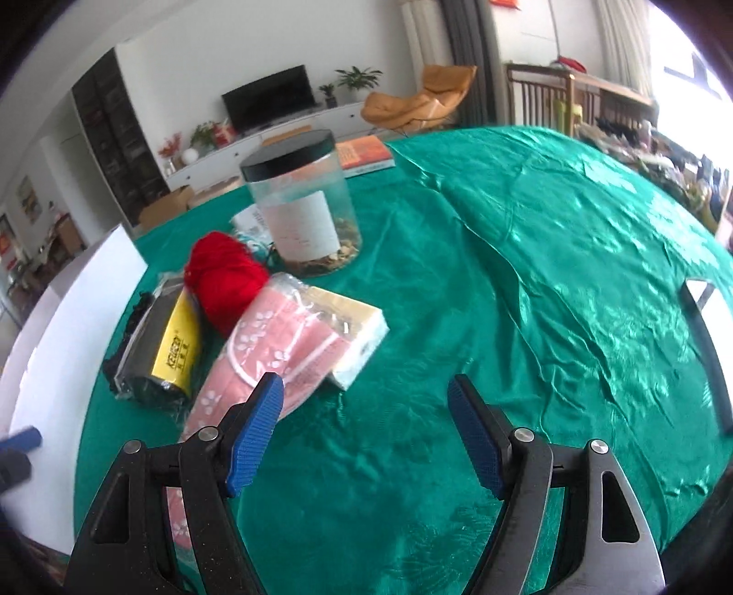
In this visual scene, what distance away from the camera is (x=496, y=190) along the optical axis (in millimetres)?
302

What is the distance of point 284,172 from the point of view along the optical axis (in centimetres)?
19.0

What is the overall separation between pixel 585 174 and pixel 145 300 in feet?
1.938

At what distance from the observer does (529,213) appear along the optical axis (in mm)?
258

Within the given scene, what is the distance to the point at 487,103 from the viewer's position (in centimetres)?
177.5

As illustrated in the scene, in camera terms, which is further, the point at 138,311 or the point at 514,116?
the point at 514,116

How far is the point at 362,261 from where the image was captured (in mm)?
259

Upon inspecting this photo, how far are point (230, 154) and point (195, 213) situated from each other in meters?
2.476

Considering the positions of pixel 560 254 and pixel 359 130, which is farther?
pixel 359 130

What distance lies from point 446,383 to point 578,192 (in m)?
0.329

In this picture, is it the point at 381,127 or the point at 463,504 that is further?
the point at 381,127

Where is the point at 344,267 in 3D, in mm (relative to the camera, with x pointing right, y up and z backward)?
(-17, 33, -259)

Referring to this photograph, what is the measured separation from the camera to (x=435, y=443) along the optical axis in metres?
0.136

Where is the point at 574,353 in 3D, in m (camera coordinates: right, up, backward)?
(0.138, -0.033, -0.145)

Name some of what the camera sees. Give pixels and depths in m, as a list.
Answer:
- bagged cloth (266,339): 0.150 m
- book (367,154): 0.419 m
- jar (303,206): 0.209 m
- tissue pack (356,328): 0.172 m

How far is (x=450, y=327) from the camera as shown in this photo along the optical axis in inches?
7.36

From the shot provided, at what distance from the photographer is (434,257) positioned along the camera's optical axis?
0.240m

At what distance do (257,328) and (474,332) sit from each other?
137mm
